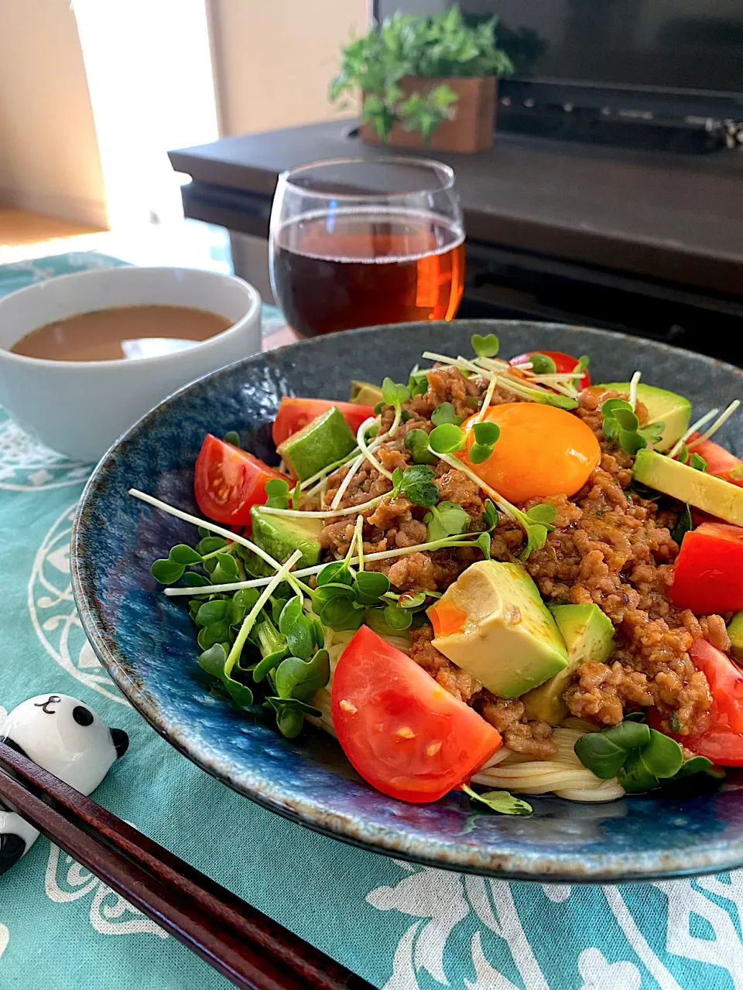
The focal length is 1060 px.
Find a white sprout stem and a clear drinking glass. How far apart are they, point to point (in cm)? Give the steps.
White sprout stem: at (320, 565), depth ≈ 34.9 cm
Clear drinking glass: at (365, 243), depth ≈ 46.8 cm
Gap across the image ≈ 13.6 cm
Depth gap = 46.8 − 34.9 = 11.9 cm
Straight-line distance = √(gap across the image² + depth gap²) = √(13.6² + 11.9²) = 18.1 cm
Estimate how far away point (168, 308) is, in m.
0.51
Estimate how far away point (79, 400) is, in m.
0.43
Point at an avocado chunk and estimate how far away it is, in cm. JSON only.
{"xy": [499, 629], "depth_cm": 29.4}
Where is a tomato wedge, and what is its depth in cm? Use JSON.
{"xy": [404, 723], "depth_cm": 29.5}
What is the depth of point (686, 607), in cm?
33.5
